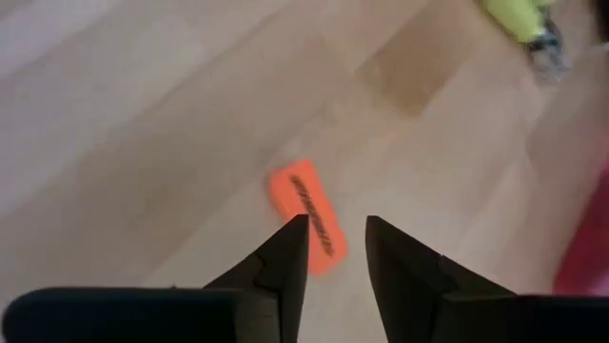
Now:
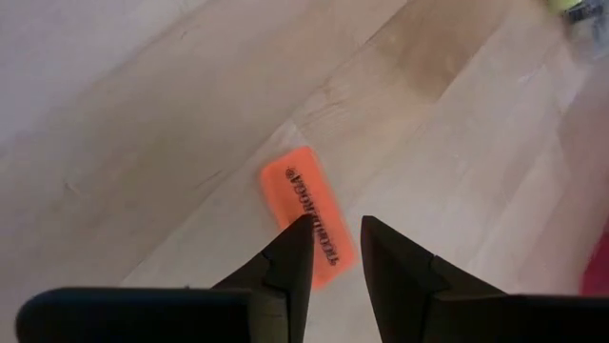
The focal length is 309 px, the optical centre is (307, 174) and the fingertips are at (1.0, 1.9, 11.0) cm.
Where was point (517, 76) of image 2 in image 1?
[486, 98]
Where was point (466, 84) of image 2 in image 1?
[442, 106]
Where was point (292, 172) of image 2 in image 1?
[295, 179]
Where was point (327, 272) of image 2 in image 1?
[324, 263]
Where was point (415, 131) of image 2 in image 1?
[398, 145]
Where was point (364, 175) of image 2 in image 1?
[356, 181]
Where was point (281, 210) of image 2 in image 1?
[286, 210]
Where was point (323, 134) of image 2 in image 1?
[320, 149]
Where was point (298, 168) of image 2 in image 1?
[300, 176]
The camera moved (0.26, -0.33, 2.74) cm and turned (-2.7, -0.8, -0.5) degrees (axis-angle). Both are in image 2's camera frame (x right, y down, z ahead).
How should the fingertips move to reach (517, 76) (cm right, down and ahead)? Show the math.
In image 1: (486, 98)
Lens distortion: small
Corrected for the turn = (486, 98) rotated by (2.7, 0.8, 0.5) degrees = (495, 83)
Shift in x = 495 - 517 = -22 px
Pixels from centre = 495 - 307 = 188 px
Depth = (focal length * move right - pixels from centre * move ahead) / shift = (309 * 0.26 - 188 * 2.74) / (-22) = (80.34 - 515.12) / (-22) = -434.78 / (-22) = 19.8 cm
Right of the camera ~ 13.6 cm
Down from the camera ~ -6.4 cm
Offset = (right, down, depth) - fingertips = (13.6, -6.4, 19.8) - (1.0, 1.9, 11.0) = (12.6, -8.3, 8.8) cm
Between the fingers? no
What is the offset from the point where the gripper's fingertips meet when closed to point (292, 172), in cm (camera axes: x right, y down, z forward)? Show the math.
In image 1: (295, 179)
Lens distortion: small
Corrected for the turn = (295, 179) rotated by (2.7, 0.8, 0.5) degrees = (299, 164)
Shift in y = 164 - 172 = -8 px, too small to triangulate
Estimated depth ~ 11.0 cm
Right of the camera = (x - centre x) * depth / focal length = (292 - 307) * 11.0 / 309 = -0.5 cm
Down from the camera = (y - centre y) * depth / focal length = (172 - 174) * 11.0 / 309 = -0.1 cm
Offset = (right, down, depth) - fingertips = (-0.5, -0.1, 11.0) - (1.0, 1.9, 11.0) = (-1.5, -2.0, 0.0) cm
Between the fingers? no
